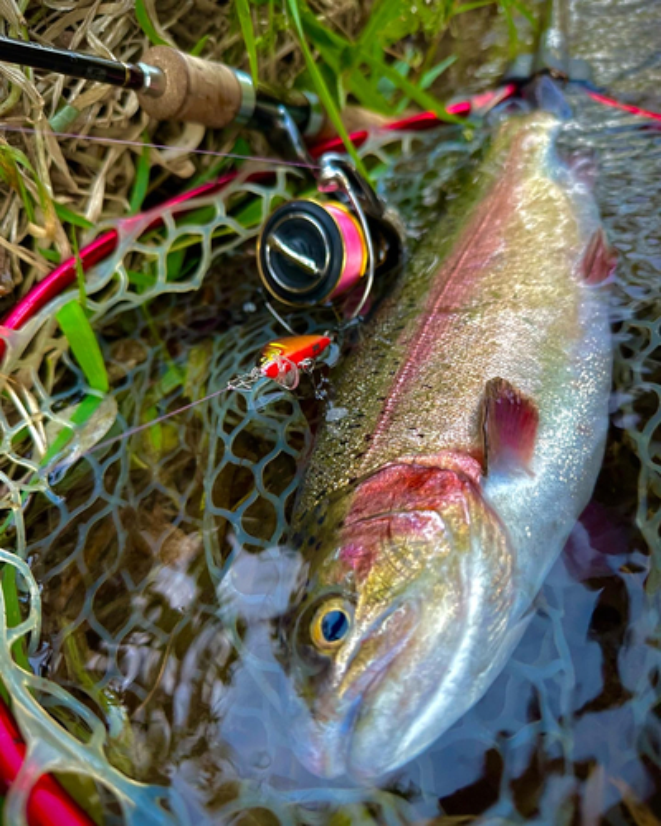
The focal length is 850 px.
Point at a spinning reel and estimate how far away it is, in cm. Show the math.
Pixel: (326, 232)
Edges: (283, 108), (351, 318)
Apparent span = sqrt((351 - 283)^2 + (318 - 108)^2) = 221 px
Real span ≈ 10.8 cm
Distance = focal length * real span / apparent span = 850 * 10.8 / 221 = 41.5 cm
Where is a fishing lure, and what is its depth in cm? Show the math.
Pixel: (291, 357)
Edges: (260, 374), (329, 337)
Apparent span = sqrt((329 - 260)^2 + (374 - 337)^2) = 78 px
Real span ≈ 3.6 cm
Distance = focal length * real span / apparent span = 850 * 3.6 / 78 = 39.2 cm
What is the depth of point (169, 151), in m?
0.49
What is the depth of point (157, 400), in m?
0.44
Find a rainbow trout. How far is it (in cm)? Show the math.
Pixel: (451, 465)
Edges: (347, 772), (556, 118)
Apparent span = sqrt((556 - 347)^2 + (772 - 118)^2) = 687 px
Real span ≈ 27.9 cm
Distance = focal length * real span / apparent span = 850 * 27.9 / 687 = 34.5 cm
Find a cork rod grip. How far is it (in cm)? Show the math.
Pixel: (192, 90)
Edges: (142, 60), (238, 108)
Apparent span = sqrt((238 - 142)^2 + (108 - 60)^2) = 107 px
Real span ≈ 5.4 cm
Distance = focal length * real span / apparent span = 850 * 5.4 / 107 = 42.9 cm
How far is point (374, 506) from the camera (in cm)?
32.5
